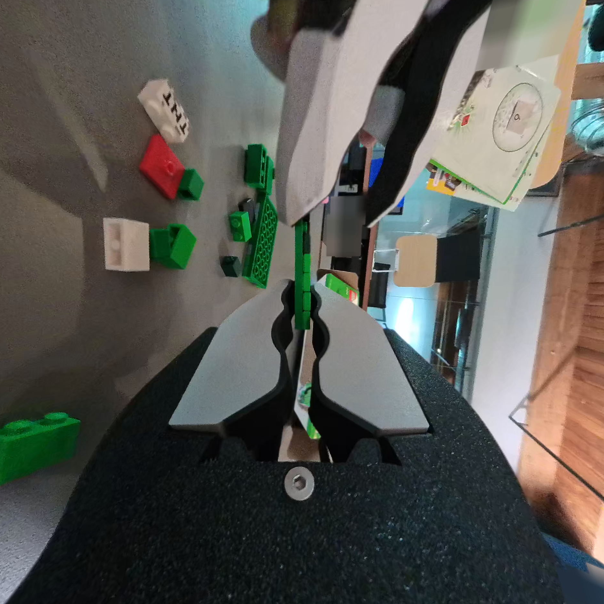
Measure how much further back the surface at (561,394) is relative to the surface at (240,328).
317.1 cm.

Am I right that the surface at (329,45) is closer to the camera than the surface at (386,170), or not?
Yep.

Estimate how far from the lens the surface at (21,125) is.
6.1 cm.

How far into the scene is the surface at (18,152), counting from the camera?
6.1 cm.

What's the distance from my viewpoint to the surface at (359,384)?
7.3 cm.

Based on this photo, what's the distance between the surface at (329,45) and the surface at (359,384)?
8.8 cm.

